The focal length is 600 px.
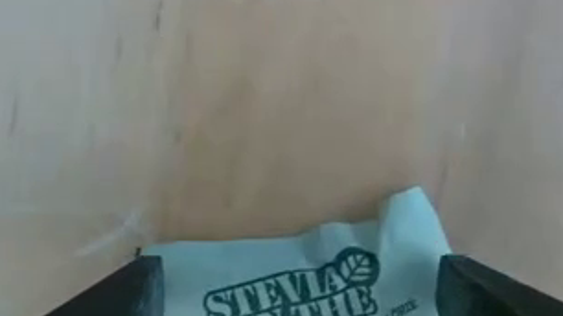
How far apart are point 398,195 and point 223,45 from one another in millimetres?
44

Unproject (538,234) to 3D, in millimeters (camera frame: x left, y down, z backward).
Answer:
(-49, 15, -117)

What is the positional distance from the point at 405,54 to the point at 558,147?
1.35 inches

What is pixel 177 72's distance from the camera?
11.5 cm

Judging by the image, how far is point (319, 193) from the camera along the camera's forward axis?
0.116 meters

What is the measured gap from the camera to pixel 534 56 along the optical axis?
0.382 ft

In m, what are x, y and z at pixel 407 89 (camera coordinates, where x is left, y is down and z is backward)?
(-0.024, -0.013, -0.116)

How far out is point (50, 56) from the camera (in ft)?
0.377

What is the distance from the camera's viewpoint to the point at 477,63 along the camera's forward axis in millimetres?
116

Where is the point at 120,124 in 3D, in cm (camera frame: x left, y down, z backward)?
(3.1, -0.7, -11.5)

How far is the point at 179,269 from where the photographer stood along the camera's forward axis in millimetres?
112

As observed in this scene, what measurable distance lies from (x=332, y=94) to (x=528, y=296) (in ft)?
0.165

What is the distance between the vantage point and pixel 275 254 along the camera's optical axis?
112mm

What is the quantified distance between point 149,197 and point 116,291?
0.103 feet

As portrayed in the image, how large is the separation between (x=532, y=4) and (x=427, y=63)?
2.3 centimetres

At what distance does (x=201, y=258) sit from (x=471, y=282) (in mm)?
48

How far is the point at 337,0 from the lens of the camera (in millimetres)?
116

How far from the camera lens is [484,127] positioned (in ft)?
0.381
